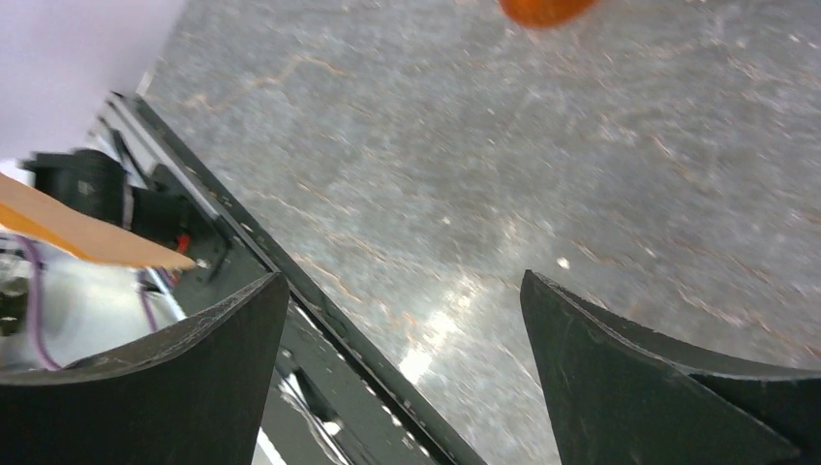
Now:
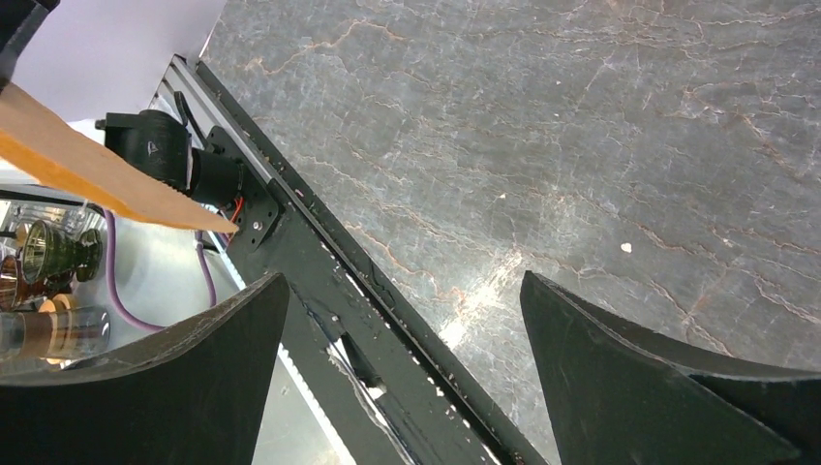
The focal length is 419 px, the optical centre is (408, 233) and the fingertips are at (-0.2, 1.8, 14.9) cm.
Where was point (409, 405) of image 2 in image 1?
[366, 438]
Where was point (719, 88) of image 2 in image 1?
[631, 113]
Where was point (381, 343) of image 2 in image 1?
[336, 375]
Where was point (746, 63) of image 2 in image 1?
[651, 91]
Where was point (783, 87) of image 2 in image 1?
[683, 111]
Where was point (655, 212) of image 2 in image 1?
[587, 228]
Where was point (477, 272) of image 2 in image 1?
[426, 296]
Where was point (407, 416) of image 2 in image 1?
[365, 449]
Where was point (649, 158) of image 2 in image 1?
[577, 178]
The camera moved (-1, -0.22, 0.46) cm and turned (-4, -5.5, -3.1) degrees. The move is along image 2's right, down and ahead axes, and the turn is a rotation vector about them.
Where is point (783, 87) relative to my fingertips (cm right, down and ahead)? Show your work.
Match in image 1: (683, 111)
Lens distortion: small
With the camera's turn undone = (683, 111) rotated by (4, 5.5, 3.1) degrees = (760, 86)
Disparity in x = 760 - 783 = -23 px
Pixels from centre = 760 - 408 = 352 px
Depth = (focal length · move right - pixels from centre · move ahead) / disparity = (419 · (-1) - 352 · 0.46) / (-23) = (-419 - 161.92) / (-23) = -580.92 / (-23) = 25.3 cm
Right of the camera ≈ 22.9 cm
Down from the camera ≈ -8.9 cm
Offset = (right, down, depth) - fingertips = (22.9, -8.9, 25.3) - (-0.2, 1.8, 14.9) = (23.1, -10.7, 10.4) cm
Between the fingers? no
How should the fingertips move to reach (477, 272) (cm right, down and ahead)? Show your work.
Match in image 1: (426, 296)
Lens distortion: small
With the camera's turn undone = (426, 296) rotated by (4, 5.5, 3.1) degrees = (464, 269)
Disparity in x = 464 - 477 = -13 px
Pixels from centre = 464 - 408 = 56 px
Depth = (focal length · move right - pixels from centre · move ahead) / disparity = (419 · (-1) - 56 · 0.46) / (-13) = (-419 - 25.76) / (-13) = -444.76 / (-13) = 34.2 cm
Right of the camera = (x - centre x) · depth / focal length = (477 - 408) · 34.2 / 419 = 5.6 cm
Down from the camera = (y - centre y) · depth / focal length = (272 - 233) · 34.2 / 419 = 3.2 cm
Offset = (right, down, depth) - fingertips = (5.6, 3.2, 34.2) - (-0.2, 1.8, 14.9) = (5.8, 1.4, 19.3) cm
Between the fingers? no
